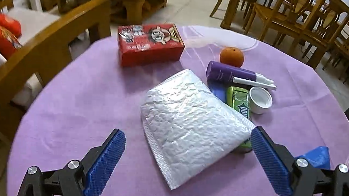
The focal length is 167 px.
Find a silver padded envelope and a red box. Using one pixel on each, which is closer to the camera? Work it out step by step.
Silver padded envelope: pixel (191, 123), depth ≈ 14.6 cm
Red box: pixel (150, 45), depth ≈ 20.5 cm
Depths: 14.6 < 20.5
Answer: silver padded envelope
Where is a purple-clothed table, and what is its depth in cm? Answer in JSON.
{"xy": [88, 98], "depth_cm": 16.7}
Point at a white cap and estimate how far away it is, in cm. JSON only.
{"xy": [261, 96], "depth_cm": 21.4}
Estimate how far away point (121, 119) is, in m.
0.163
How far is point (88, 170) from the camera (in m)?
0.063
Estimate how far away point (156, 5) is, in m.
1.851
